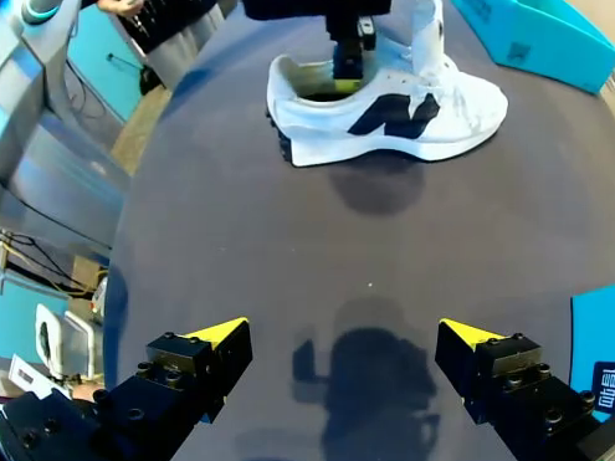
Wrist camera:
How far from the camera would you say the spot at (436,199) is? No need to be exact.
Approx. 0.26 m.
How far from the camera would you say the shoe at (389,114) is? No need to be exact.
Approx. 0.23 m.
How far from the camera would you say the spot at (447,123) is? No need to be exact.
Approx. 0.23 m.
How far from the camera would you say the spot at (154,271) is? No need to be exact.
Approx. 0.31 m.
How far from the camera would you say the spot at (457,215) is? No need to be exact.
Approx. 0.24 m.
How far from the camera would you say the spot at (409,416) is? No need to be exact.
Approx. 0.19 m.
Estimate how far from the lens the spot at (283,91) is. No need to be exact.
Approx. 0.22 m.
